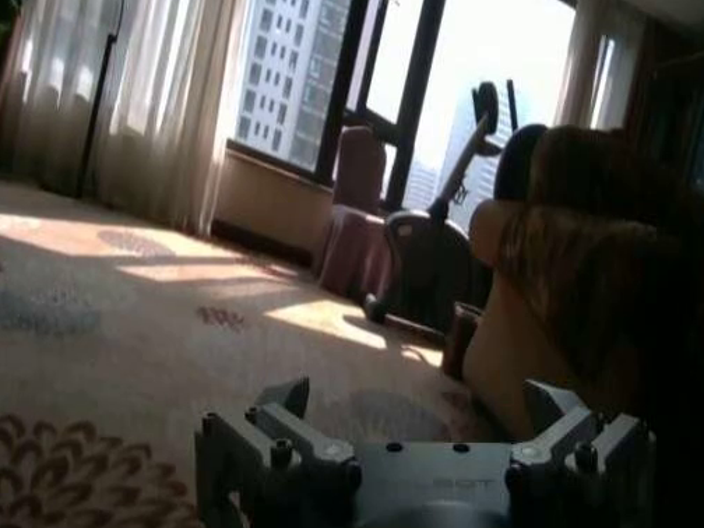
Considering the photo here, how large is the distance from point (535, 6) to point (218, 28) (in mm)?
2572

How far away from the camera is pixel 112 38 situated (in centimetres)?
292.5

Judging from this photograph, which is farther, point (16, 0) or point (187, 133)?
point (187, 133)

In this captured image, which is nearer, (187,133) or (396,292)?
(396,292)

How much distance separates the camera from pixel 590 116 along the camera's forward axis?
361.0 centimetres

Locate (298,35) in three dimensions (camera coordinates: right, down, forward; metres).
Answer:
(-0.398, -1.299, 3.425)

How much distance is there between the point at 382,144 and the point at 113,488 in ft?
9.386

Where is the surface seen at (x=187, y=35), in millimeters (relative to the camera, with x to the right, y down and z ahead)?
(-1085, -1147, 3086)

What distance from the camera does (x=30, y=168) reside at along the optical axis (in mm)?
3050

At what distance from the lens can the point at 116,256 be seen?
211.3cm

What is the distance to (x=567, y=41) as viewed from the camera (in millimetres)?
3715

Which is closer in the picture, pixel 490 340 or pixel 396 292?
pixel 490 340

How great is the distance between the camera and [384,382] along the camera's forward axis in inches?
68.99

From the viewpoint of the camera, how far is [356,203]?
3.365 meters

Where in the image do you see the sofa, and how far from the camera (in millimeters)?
(597, 280), 1067 millimeters

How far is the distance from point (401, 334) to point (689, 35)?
3.136m

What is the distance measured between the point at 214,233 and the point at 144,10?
3.881 feet

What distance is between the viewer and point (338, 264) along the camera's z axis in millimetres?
2952
